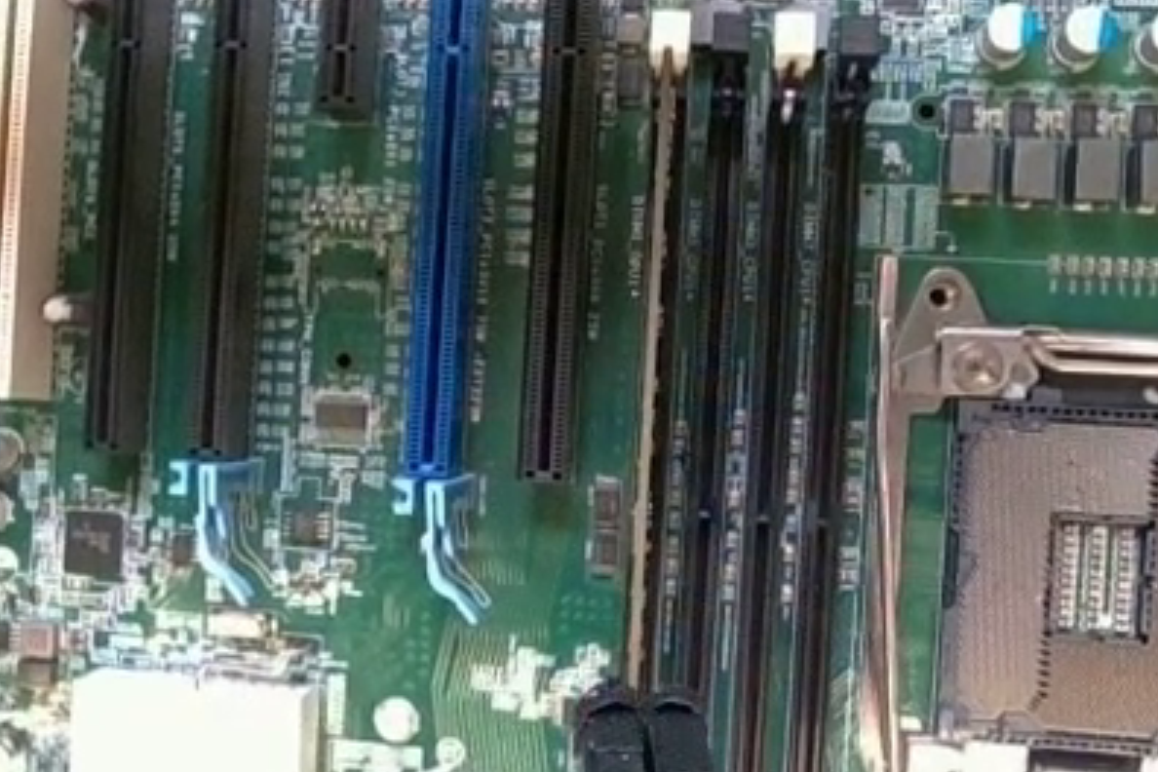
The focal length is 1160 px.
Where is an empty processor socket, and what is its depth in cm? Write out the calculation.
Position in the image: (1103, 557)
Endpoints: (1090, 750), (1109, 414)
Apparent size = √((1109 − 1090)² + (750 − 414)²) = 337 px
Real size ≈ 5.7 cm
Distance from the camera = focal length × real size / apparent size = 1160 × 5.7 / 337 = 19.6 cm
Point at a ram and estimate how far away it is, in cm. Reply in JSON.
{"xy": [653, 355], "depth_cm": 20.2}
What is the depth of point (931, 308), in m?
0.198
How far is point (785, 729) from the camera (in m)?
0.200
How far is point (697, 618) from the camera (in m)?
0.202
